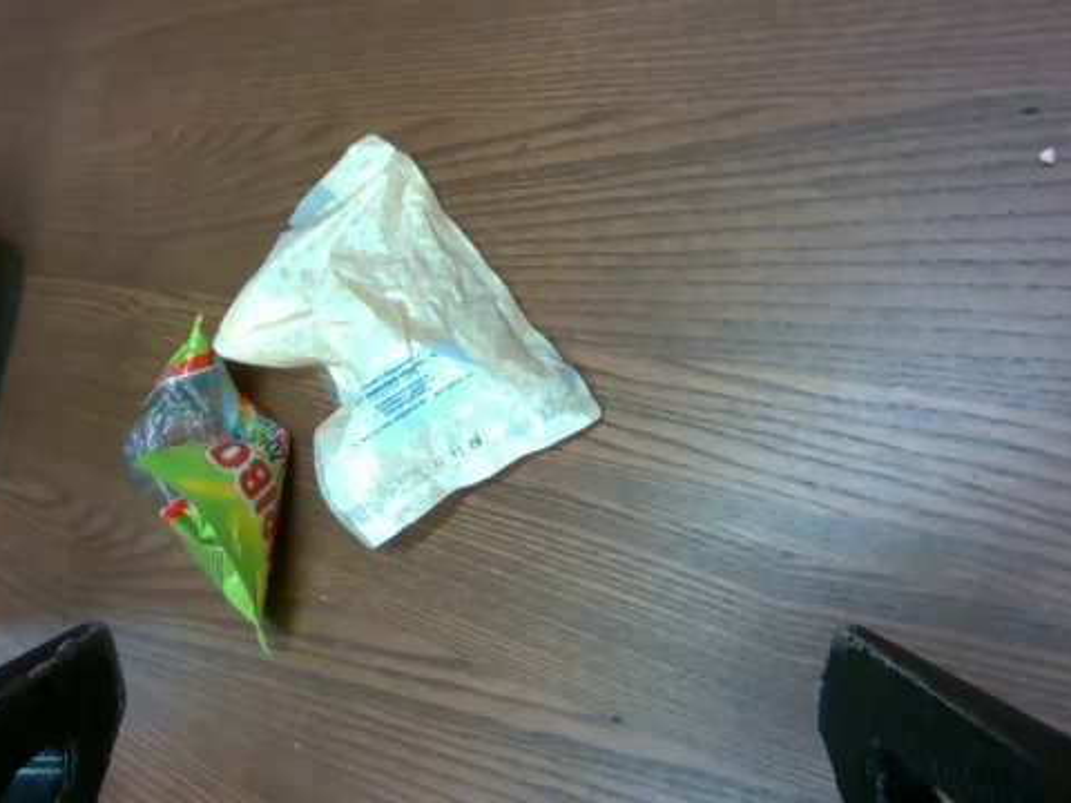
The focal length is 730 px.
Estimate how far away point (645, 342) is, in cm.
33.4
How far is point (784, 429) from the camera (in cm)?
30.0
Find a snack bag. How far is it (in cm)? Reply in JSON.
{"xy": [208, 447], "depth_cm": 39.1}
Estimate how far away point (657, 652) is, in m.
0.313
